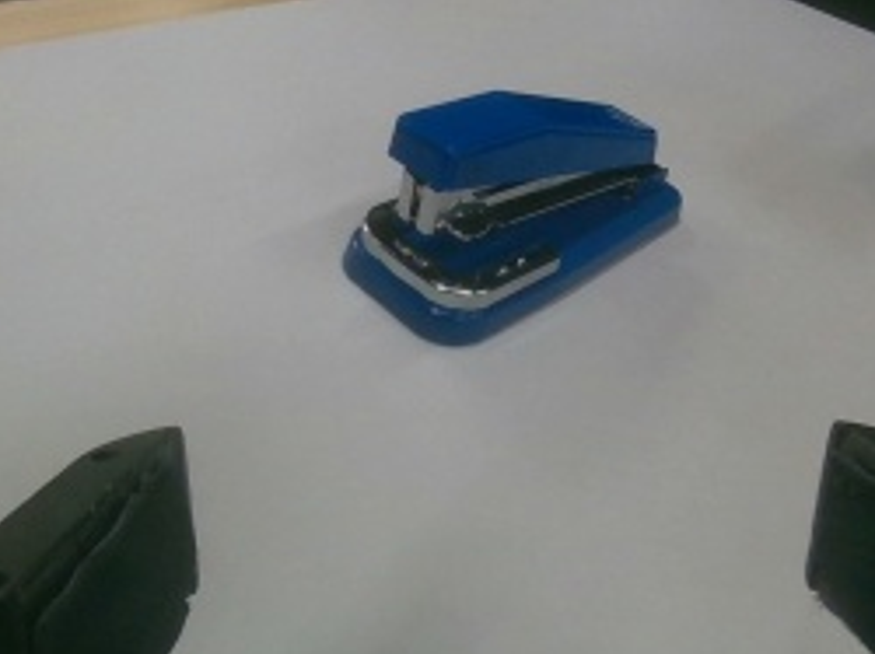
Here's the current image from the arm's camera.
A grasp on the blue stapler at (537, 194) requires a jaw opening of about 6.7 cm.
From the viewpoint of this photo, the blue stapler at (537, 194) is 24.4 cm away.
